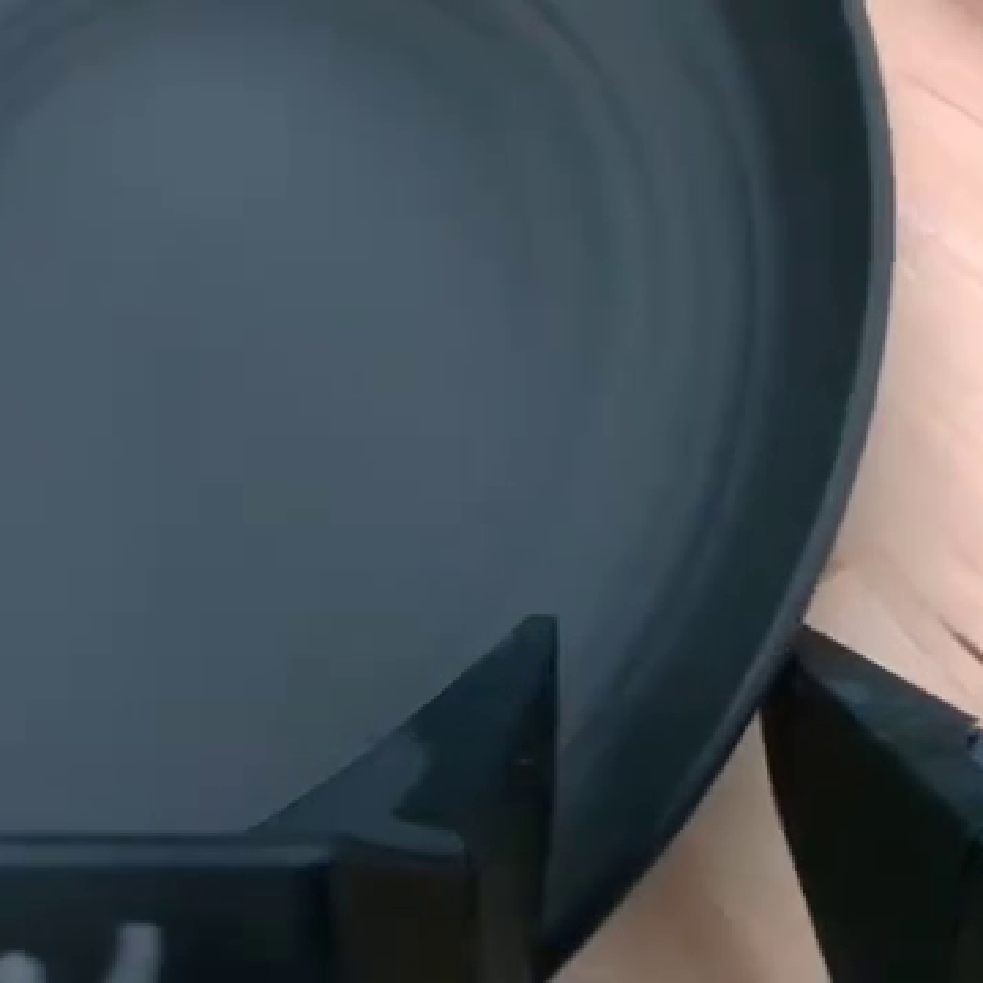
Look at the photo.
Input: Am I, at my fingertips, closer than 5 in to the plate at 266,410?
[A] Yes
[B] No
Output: [A]
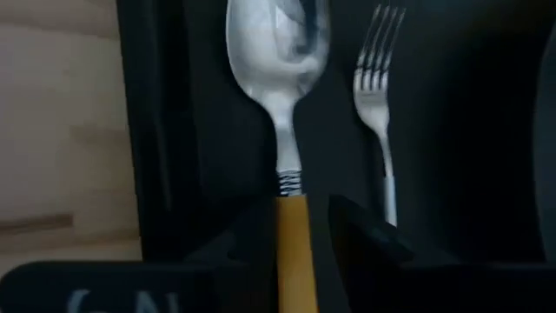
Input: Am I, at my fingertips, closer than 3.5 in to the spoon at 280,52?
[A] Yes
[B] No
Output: [A]
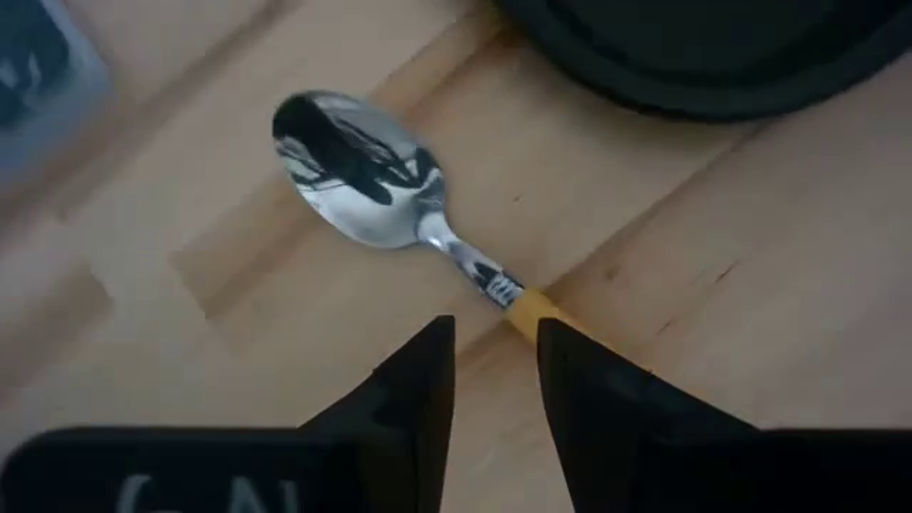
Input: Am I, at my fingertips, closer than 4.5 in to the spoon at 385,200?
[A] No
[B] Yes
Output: [B]
